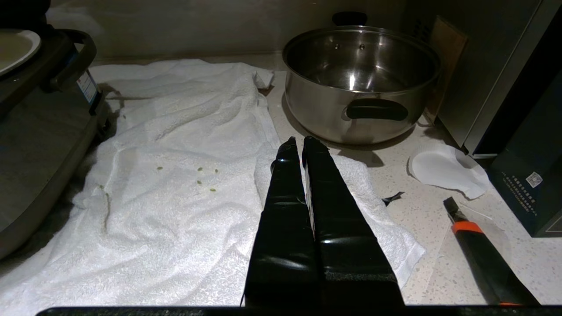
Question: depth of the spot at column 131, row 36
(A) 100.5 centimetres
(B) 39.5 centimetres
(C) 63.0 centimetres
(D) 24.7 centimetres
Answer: (C)

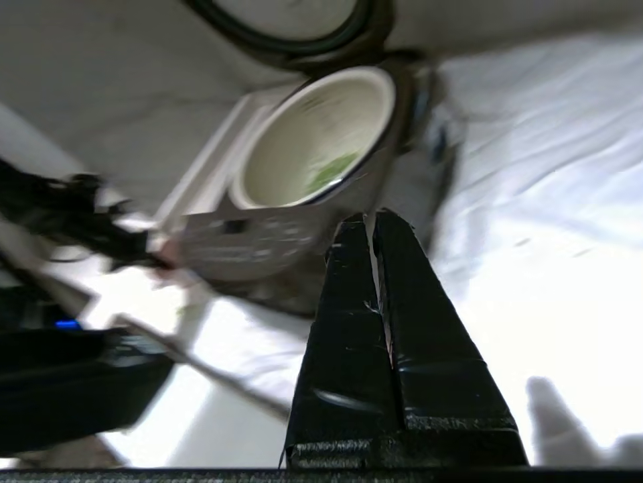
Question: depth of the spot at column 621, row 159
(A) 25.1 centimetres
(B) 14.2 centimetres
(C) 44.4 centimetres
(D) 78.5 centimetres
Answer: (C)

